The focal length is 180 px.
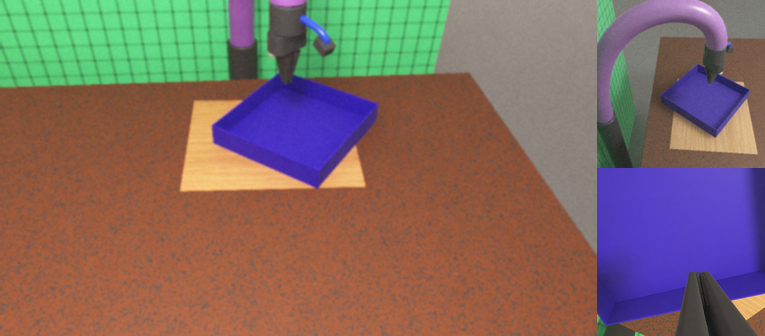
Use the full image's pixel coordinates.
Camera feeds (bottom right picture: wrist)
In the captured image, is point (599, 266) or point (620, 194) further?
point (599, 266)

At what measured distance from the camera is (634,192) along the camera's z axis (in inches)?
9.22

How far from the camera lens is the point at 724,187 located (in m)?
0.235

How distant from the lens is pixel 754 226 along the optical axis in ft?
0.862

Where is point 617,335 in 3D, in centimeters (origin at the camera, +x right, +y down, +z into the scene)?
(-17.3, 22.9, 48.9)

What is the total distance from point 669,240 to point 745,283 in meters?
0.134

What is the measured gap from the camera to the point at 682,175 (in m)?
0.227

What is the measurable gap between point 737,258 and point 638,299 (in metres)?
0.181

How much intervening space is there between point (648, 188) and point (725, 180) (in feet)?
0.322

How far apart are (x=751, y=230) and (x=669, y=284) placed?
0.512 ft

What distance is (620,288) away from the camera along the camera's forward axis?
31.0 cm

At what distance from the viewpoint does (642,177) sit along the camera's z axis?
0.226 m

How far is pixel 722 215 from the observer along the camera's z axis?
253 millimetres

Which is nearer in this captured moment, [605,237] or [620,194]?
[620,194]

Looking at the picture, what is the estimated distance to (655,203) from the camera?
0.242 meters

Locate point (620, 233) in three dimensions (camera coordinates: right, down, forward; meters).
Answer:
(-0.089, -0.027, 0.261)
